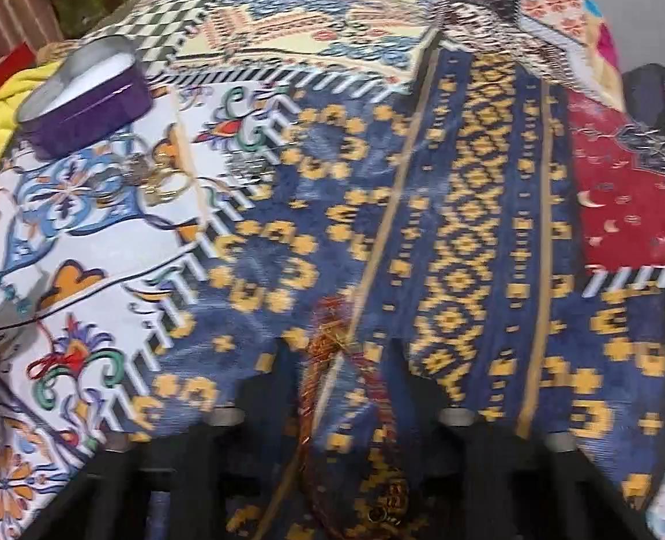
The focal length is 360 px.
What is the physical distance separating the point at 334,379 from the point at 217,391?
0.041 m

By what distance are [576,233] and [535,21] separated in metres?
0.516

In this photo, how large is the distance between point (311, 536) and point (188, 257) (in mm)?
111

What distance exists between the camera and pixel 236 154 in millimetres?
169

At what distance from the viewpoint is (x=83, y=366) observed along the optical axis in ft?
0.368

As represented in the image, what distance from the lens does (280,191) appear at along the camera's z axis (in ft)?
0.521

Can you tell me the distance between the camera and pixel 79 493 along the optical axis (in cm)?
4.3

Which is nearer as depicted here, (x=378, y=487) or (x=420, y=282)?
(x=378, y=487)

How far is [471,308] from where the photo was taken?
0.122 m

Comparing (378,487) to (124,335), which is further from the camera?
(124,335)

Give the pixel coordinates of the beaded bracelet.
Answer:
(352, 435)

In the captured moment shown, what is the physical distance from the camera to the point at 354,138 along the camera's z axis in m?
0.162

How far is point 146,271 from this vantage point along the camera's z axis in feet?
0.434

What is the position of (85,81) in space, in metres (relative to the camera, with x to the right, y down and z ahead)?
(-0.170, -0.128, 0.175)

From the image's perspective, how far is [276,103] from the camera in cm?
16.9

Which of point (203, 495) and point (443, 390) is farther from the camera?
point (443, 390)

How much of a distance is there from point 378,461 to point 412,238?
88mm

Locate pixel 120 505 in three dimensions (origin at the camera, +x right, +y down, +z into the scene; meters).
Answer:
(-0.037, 0.041, 0.044)
